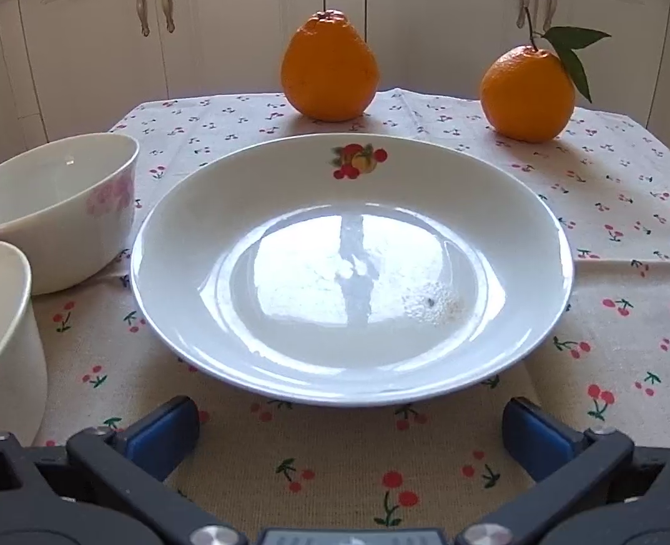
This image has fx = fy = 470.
The z-distance from the camera to the spot at 276,169 is 9.8 inches.
The spot at 81,74 sits deeper in the scene than the spot at 75,469, by 34.0 inches.
A string stretched from the spot at 281,460 to the spot at 81,74 would measure 45.0 inches.
A string stretched from the spot at 75,469 to the spot at 330,188 would measure 8.0 inches.
Depth comparison of the spot at 654,289 and the spot at 163,294: the farther is the spot at 654,289.
Along the camera's viewing axis, the spot at 281,460 is 5.6 inches out.
